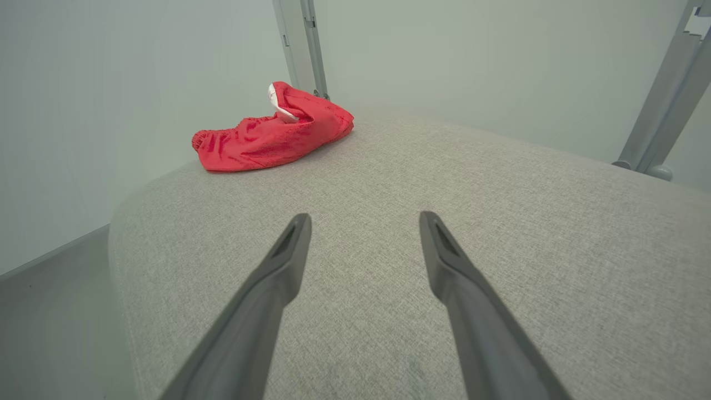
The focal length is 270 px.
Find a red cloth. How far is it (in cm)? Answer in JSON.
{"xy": [268, 142], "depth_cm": 35.0}
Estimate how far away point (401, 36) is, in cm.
75.9
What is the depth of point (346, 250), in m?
0.234
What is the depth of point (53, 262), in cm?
74.5
